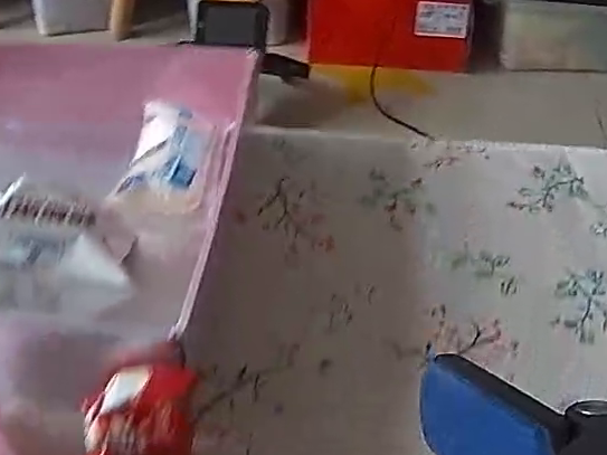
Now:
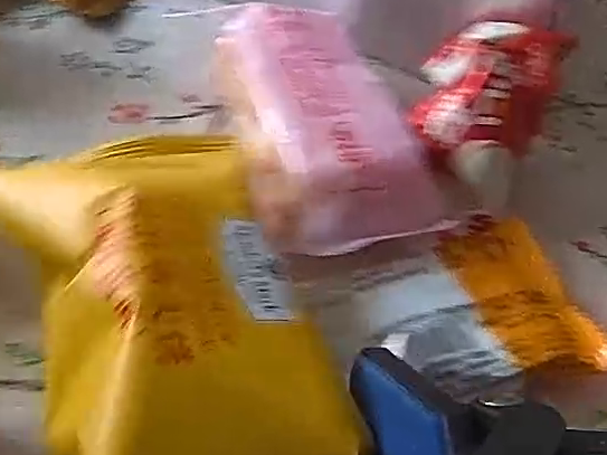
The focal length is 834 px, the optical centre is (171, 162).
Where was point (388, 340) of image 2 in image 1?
out of view
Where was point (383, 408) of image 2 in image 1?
on the gripper
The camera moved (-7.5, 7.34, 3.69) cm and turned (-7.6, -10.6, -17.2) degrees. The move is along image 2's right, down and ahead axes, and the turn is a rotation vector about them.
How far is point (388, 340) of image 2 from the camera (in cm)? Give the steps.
Same point in image 1: out of view, so can't triangulate
Depth ≈ 16.9 cm
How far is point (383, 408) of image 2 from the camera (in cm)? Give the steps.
Same point in image 1: it moves with the camera, so can't triangulate
Depth ≈ 11.1 cm
